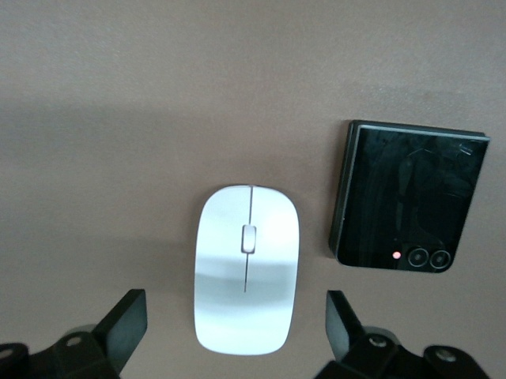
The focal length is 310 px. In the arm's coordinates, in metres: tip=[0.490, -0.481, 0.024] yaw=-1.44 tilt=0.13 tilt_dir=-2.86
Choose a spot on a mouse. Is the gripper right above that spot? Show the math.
Mouse: at (247, 269)
Going straight down, the gripper lands at: (236, 301)
Gap right in the image ≈ 0.006 m
Gap up in the image ≈ 0.020 m
Image right, in the arm's axes = (cos(yaw), sin(yaw)) = (cos(-1.44), sin(-1.44)) = (0.130, -0.991)
Image up, in the arm's axes = (-sin(yaw), cos(yaw)) = (0.991, 0.130)
Move = gap right × image right + gap up × image up = 0.006 × (0.130, -0.991) + 0.020 × (0.991, 0.130) = (0.021, -0.003) m
New position = tip + move = (0.490, -0.481) + (0.021, -0.003) = (0.511, -0.484) m
Distance to move = √(0.021² + (-0.003)²) = 0.021 m
Lined up (within 0.02 m)? 0.021 ≥ 0.02, so no
